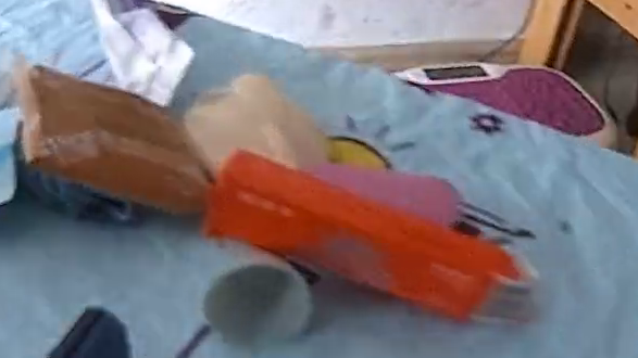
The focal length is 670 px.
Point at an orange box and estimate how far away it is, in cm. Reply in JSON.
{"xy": [278, 209], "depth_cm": 20.4}
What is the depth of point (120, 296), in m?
0.210
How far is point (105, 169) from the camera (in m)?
0.210
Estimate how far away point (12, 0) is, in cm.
37.0
